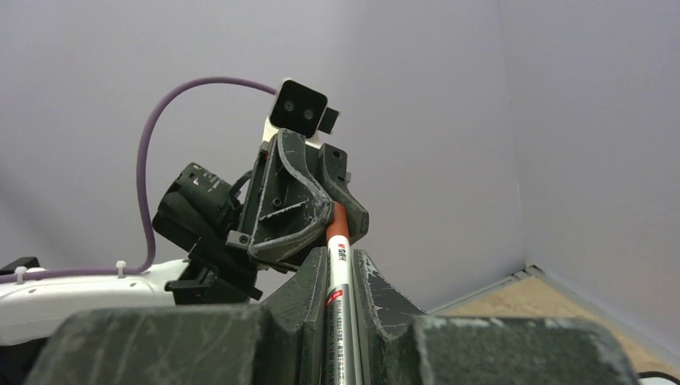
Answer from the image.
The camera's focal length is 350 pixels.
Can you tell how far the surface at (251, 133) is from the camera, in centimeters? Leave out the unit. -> 63.2
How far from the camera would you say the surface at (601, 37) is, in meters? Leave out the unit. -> 0.497
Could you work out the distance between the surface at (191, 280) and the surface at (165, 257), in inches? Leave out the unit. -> 14.8
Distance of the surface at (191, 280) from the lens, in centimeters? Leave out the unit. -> 32.8
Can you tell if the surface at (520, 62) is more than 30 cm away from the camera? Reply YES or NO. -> YES
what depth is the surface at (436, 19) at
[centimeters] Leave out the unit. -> 65.1
